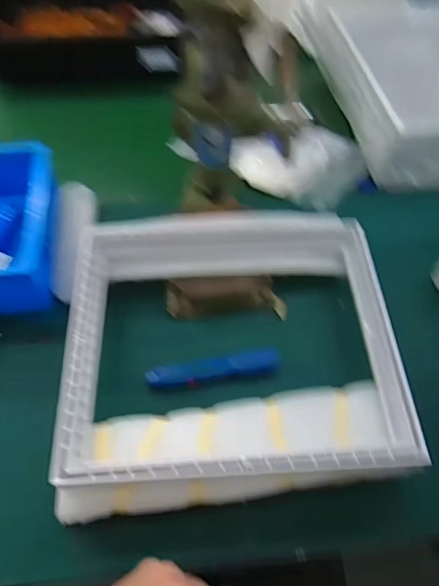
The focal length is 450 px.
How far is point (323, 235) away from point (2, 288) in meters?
0.361

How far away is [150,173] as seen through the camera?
2.788 ft

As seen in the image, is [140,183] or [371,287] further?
[140,183]

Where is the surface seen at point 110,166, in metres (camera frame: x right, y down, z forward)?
(-0.198, -0.230, 0.821)

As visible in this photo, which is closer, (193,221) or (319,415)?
(319,415)

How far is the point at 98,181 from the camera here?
82.2 centimetres

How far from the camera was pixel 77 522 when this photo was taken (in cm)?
39.1

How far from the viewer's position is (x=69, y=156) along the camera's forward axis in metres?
0.789

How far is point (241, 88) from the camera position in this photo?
1.233 ft

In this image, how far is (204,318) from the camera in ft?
1.736

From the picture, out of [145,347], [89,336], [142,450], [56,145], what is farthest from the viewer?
[56,145]

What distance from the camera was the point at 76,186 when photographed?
23.95 inches

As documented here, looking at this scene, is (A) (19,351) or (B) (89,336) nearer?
(B) (89,336)

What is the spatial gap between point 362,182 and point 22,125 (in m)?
0.578

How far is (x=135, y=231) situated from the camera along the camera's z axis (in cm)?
52.4

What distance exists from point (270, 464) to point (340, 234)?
0.270m

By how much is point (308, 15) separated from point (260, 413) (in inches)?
14.59

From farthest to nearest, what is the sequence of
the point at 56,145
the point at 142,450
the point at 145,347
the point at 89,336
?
the point at 56,145 > the point at 145,347 > the point at 89,336 > the point at 142,450

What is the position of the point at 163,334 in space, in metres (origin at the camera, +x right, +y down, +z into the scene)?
(-0.065, 0.048, 0.522)

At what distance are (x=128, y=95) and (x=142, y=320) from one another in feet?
1.507

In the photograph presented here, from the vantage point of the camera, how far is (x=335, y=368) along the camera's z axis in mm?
471

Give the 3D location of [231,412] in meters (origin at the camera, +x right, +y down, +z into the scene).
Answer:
(0.011, 0.116, 0.436)

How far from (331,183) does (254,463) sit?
1.307 ft
